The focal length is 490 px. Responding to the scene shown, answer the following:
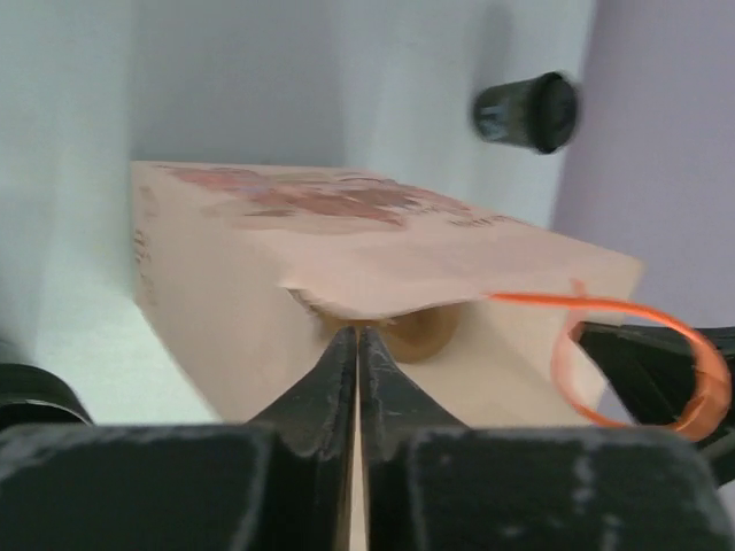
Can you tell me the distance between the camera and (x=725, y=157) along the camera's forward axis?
67.6cm

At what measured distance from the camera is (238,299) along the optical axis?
0.227 metres

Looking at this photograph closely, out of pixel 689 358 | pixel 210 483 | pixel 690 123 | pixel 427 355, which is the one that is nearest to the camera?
pixel 210 483

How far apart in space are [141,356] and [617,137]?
0.747m

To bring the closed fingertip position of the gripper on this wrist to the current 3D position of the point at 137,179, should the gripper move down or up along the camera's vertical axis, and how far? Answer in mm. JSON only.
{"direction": "up", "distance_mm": 86}

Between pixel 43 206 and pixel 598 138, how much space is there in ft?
2.551

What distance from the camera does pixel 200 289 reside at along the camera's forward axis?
26.5 cm

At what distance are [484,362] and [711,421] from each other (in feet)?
0.419

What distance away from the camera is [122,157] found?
1.138 feet

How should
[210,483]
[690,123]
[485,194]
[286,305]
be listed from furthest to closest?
[690,123], [485,194], [286,305], [210,483]

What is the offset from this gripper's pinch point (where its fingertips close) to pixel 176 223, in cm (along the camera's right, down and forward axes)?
(-10.9, -4.9, 13.9)

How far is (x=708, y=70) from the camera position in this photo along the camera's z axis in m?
0.691

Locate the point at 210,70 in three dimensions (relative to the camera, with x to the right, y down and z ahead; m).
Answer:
(-0.120, -0.157, 0.375)

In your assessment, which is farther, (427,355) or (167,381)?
(167,381)

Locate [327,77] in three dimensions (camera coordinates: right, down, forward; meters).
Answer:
(-0.036, -0.180, 0.447)

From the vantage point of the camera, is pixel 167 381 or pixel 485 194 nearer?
pixel 167 381

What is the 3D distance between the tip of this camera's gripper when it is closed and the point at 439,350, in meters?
0.202

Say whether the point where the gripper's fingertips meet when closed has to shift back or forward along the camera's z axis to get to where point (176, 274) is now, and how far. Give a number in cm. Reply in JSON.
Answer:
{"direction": "forward", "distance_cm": 14.6}

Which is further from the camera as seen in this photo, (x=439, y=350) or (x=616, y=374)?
(x=439, y=350)

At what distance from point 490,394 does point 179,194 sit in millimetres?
228

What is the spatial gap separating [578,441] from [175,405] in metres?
0.435

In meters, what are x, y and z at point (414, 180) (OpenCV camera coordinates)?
(0.052, -0.106, 0.554)

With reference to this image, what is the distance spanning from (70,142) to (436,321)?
0.276 meters

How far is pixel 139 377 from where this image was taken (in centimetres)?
39.0

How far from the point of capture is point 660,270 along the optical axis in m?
0.732

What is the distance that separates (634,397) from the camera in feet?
0.928

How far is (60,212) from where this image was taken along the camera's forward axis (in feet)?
1.075
